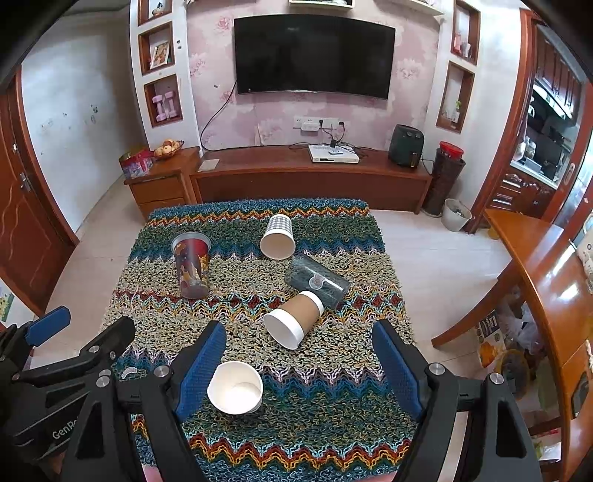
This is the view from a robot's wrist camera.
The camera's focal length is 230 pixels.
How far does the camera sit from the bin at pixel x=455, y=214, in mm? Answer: 1559 mm
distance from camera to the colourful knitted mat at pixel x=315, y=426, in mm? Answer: 295 mm
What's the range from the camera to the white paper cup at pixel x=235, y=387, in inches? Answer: 13.0 in
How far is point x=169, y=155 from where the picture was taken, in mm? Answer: 1423 mm
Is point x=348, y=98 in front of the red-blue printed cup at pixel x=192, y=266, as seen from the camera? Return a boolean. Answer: False
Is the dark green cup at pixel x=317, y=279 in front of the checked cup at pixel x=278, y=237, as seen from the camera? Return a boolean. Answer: True
